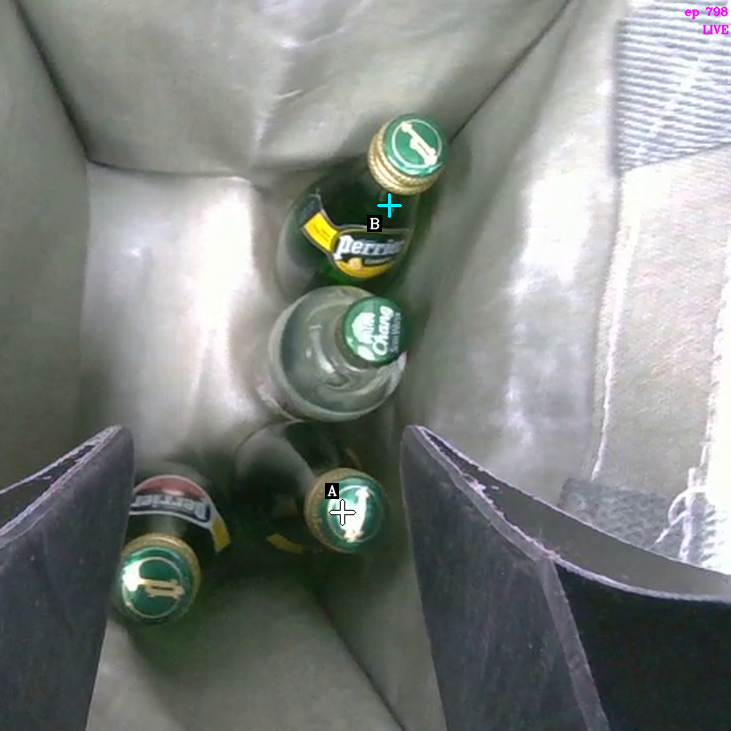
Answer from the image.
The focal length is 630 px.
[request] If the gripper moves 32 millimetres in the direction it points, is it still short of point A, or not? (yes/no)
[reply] No.
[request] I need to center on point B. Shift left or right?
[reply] Right.
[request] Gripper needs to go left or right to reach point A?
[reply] Right.
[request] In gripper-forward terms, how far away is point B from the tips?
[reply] Around 138 millimetres.
